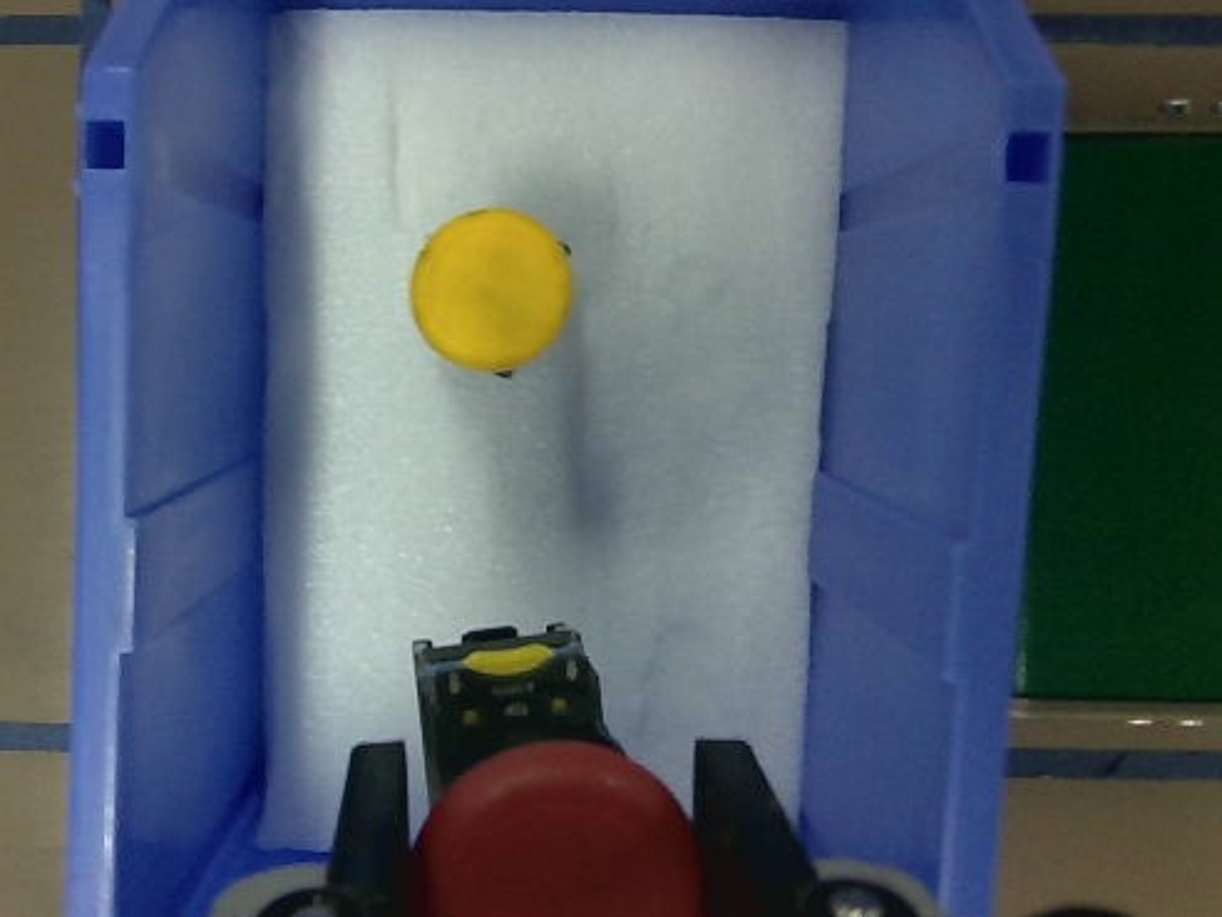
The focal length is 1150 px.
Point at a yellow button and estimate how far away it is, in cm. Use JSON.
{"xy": [493, 274], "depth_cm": 27.1}
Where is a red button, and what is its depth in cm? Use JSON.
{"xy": [555, 858], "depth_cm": 14.9}
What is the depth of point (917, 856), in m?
0.263
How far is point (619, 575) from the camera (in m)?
0.353
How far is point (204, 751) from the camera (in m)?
0.314
